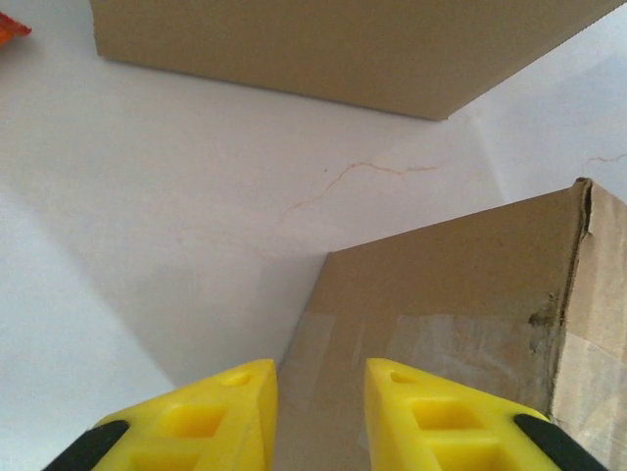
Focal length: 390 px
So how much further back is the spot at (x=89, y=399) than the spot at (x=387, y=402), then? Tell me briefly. Estimated 12 centimetres.
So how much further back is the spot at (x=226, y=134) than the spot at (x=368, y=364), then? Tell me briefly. Estimated 14 centimetres.
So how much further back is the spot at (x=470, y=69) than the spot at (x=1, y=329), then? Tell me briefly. Estimated 4 centimetres.
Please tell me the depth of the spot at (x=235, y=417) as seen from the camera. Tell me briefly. Approximately 7 centimetres.
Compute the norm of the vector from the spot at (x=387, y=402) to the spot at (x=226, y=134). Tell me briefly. Straight line: 20 centimetres.
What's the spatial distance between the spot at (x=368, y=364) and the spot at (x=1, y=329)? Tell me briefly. My estimate is 19 centimetres.
